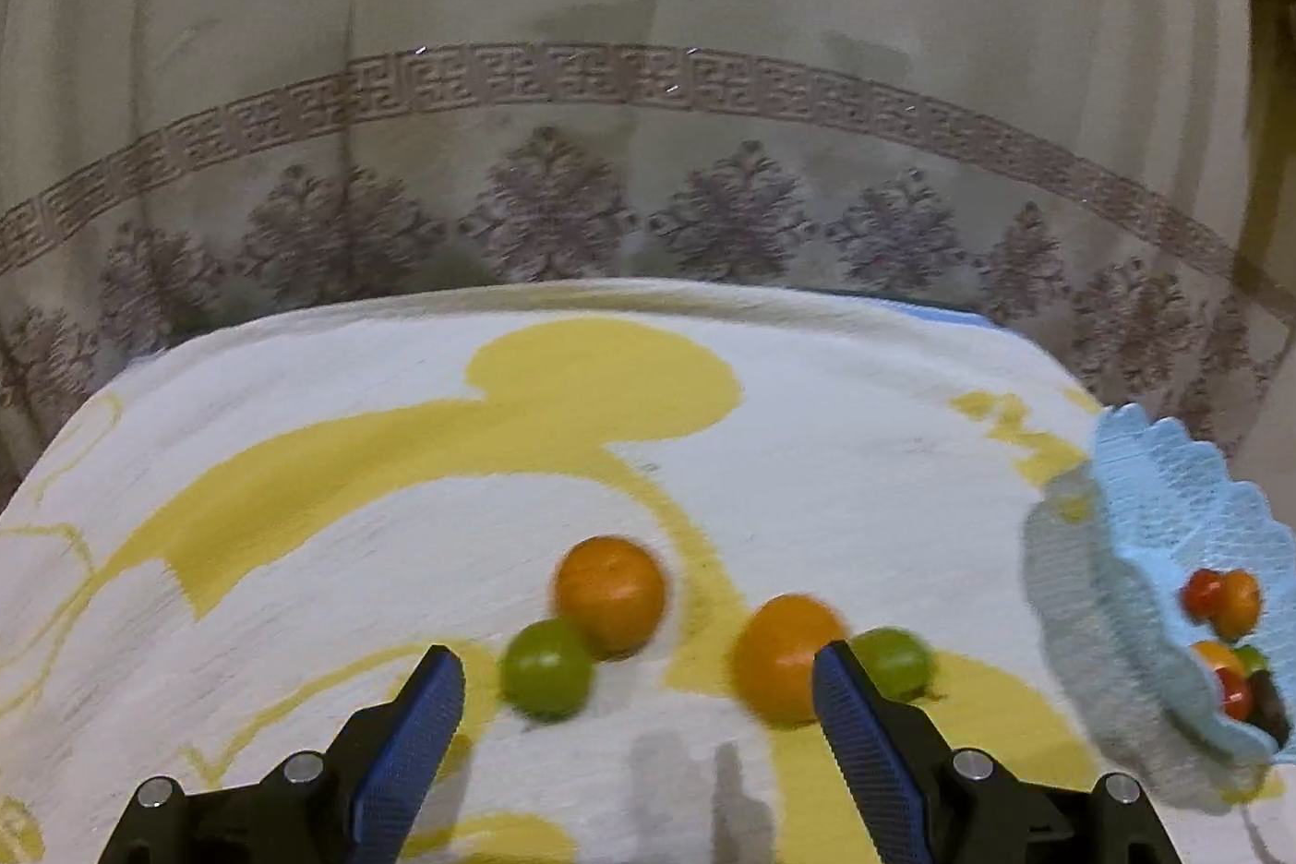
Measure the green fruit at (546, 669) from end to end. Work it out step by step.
Physical span ≈ 2.8 cm
Opposite edges: (499, 669), (593, 669)
Span in pixels = 593 - 499 = 94 px
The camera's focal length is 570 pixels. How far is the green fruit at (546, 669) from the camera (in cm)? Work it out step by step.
Distance from the camera = focal length · physical span / span in pixels = 570 · 2.8 / 94 = 17.0 cm
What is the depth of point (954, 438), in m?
0.276
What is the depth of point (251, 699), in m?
0.157
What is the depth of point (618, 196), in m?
0.397
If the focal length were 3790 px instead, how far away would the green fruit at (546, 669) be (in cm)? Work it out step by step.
Distance from the camera = focal length · physical span / span in pixels = 3790 · 2.8 / 94 = 112.9 cm
